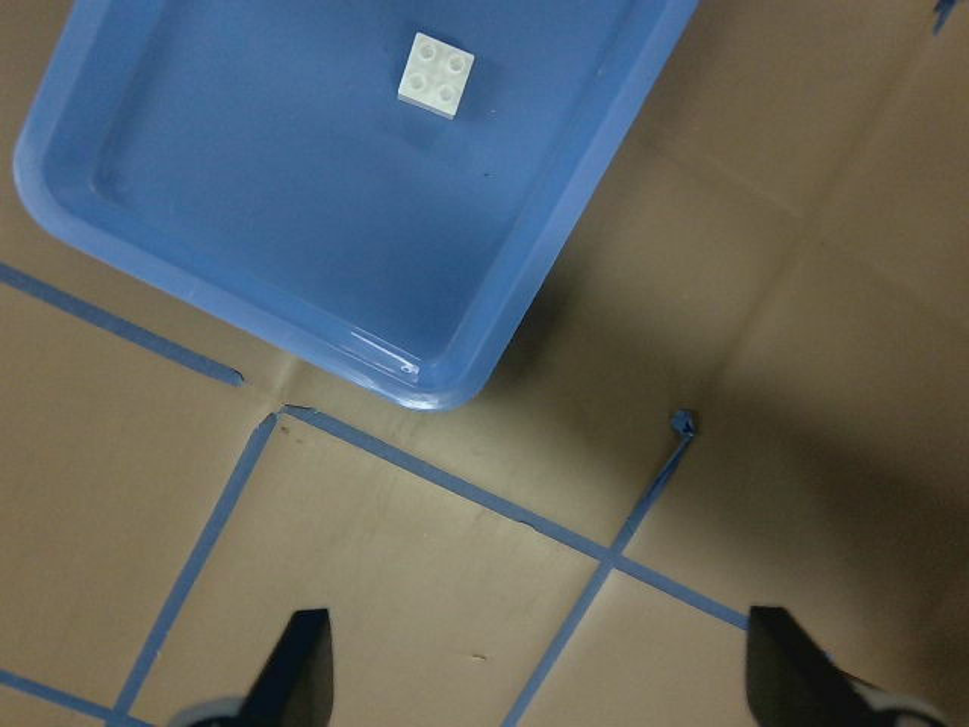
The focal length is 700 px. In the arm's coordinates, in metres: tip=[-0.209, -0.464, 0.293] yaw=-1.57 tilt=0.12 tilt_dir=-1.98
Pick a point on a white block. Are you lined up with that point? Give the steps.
White block: pixel (439, 67)
Where the gripper would land: (464, 397)
Error right in the image ~ -0.008 m
Error up in the image ~ 0.180 m
Image right, in the arm's axes = (cos(yaw), sin(yaw)) = (cos(-1.57), sin(-1.57)) = (0.001, -1.000)
Image up, in the arm's axes = (-sin(yaw), cos(yaw)) = (1.000, 0.001)
Move = error right * image right + error up * image up = -0.008 * (0.001, -1.000) + 0.180 * (1.000, 0.001) = (0.180, 0.008) m
Target = tip + move = (-0.209, -0.464) + (0.180, 0.008) = (-0.029, -0.456) m
Distance to move = sqrt(0.180**2 + 0.008**2) = 0.180 m
Lined up (within 0.02 m)? 0.180 >= 0.02, so no
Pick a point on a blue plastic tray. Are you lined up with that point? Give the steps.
Blue plastic tray: pixel (223, 147)
Where the gripper would land: (464, 397)
Error right in the image ~ -0.127 m
Error up in the image ~ 0.142 m
Image right, in the arm's axes = (cos(yaw), sin(yaw)) = (cos(-1.57), sin(-1.57)) = (0.001, -1.000)
Image up, in the arm's axes = (-sin(yaw), cos(yaw)) = (1.000, 0.001)
Move = error right * image right + error up * image up = -0.127 * (0.001, -1.000) + 0.142 * (1.000, 0.001) = (0.142, 0.127) m
Target = tip + move = (-0.209, -0.464) + (0.142, 0.127) = (-0.067, -0.337) m
Distance to move = sqrt(0.142**2 + 0.127**2) = 0.191 m
Lined up (within 0.02 m)? 0.191 >= 0.02, so no
